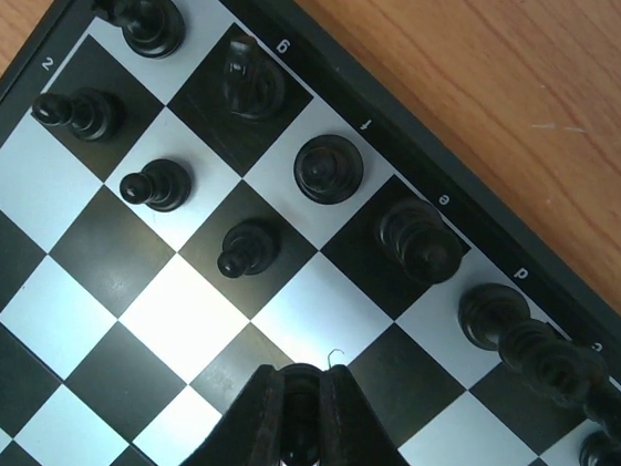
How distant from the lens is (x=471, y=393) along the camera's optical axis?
0.133 m

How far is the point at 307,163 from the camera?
9.4 centimetres

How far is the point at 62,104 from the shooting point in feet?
0.363

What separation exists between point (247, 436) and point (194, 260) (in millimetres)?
80

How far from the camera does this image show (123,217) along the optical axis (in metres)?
0.134

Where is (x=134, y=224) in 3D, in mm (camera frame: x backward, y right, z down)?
(-134, -55, -3)

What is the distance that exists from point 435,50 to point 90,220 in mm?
121

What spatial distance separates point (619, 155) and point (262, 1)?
117 mm

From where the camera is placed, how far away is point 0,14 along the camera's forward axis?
144mm

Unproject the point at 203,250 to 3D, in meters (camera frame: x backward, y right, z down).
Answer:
(-0.134, -0.033, 0.005)

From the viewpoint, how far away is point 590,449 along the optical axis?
13.0 cm

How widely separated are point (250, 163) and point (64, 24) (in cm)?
7.0

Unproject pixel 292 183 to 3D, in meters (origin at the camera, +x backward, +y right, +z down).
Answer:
(-0.128, -0.005, -0.015)

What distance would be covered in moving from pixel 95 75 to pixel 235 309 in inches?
3.25

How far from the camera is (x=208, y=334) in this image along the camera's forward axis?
0.138 m

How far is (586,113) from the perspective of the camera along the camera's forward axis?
13.4cm

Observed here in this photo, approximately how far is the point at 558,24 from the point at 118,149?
138 mm

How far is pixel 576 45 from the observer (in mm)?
131

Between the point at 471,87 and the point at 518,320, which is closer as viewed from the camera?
the point at 518,320

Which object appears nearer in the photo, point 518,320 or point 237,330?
point 518,320
